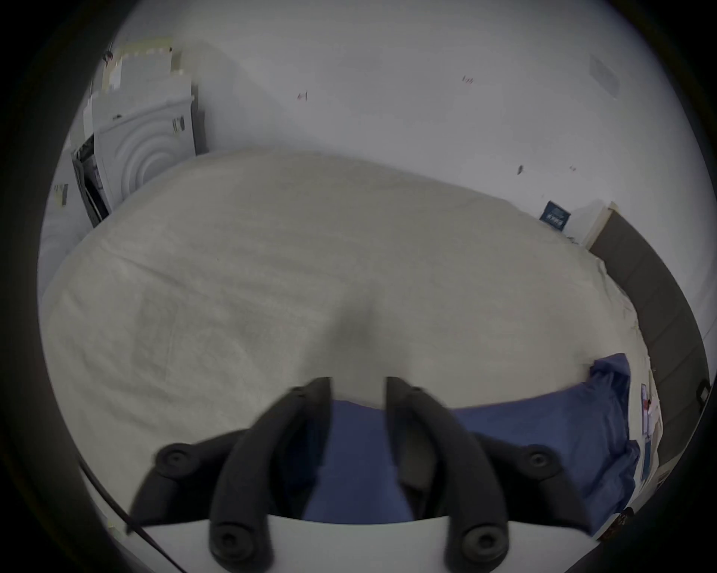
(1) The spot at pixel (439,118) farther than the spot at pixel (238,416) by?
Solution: approximately 46.6 centimetres
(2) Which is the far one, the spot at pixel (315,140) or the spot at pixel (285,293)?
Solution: the spot at pixel (315,140)
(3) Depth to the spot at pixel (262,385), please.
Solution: approximately 17.3 centimetres
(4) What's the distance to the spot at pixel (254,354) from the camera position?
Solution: approximately 19.2 centimetres
